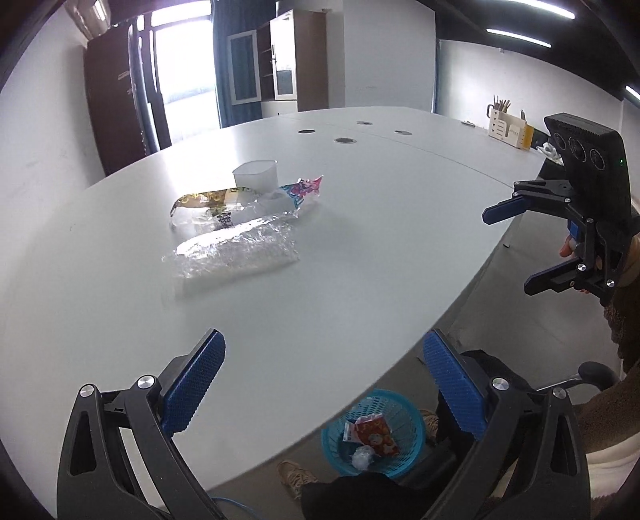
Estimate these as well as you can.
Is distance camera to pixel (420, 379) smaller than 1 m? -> Yes.
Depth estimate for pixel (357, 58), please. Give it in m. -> 1.779 m.
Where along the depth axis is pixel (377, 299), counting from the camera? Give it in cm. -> 22.5 cm.
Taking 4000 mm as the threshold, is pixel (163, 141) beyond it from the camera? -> No.
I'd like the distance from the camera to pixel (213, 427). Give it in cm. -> 13.9 cm.
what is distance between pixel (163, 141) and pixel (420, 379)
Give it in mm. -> 3546 mm.
